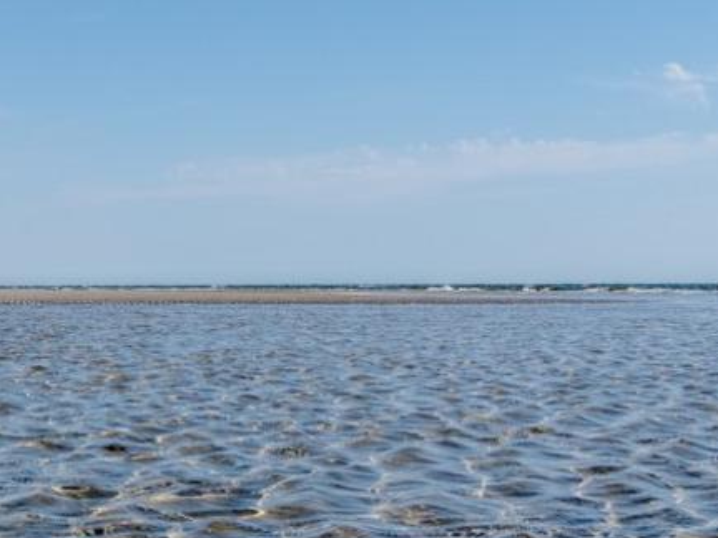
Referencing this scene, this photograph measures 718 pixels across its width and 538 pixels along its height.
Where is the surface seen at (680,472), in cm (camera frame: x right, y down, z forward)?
(154, 101, 758)

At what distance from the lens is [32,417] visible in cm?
883

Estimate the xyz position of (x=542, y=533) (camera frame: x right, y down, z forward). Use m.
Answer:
(0.68, 1.02, 5.75)

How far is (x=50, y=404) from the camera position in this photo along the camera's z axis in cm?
971

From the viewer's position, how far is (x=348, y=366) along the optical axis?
47.1ft

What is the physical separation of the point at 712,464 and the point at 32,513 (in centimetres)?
387

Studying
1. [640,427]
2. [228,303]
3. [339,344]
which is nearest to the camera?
[640,427]

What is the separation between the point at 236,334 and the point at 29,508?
14848 millimetres

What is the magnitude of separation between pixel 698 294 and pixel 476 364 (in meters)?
54.2

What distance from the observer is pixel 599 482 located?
282 inches

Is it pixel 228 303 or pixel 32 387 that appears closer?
pixel 32 387

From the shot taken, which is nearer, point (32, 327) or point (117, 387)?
point (117, 387)

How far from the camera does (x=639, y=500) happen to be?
21.8 ft

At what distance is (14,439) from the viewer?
7746mm

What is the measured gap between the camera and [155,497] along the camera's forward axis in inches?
243

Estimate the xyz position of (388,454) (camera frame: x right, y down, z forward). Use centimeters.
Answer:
(13, 100, 784)

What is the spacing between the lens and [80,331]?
20.7 metres

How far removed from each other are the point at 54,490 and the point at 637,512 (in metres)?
2.47

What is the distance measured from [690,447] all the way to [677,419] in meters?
1.53

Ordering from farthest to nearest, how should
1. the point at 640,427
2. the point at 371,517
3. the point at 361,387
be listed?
1. the point at 361,387
2. the point at 640,427
3. the point at 371,517

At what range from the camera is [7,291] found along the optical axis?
5863 centimetres

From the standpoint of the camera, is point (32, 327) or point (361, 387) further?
point (32, 327)

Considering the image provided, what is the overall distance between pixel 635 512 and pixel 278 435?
2.65 m
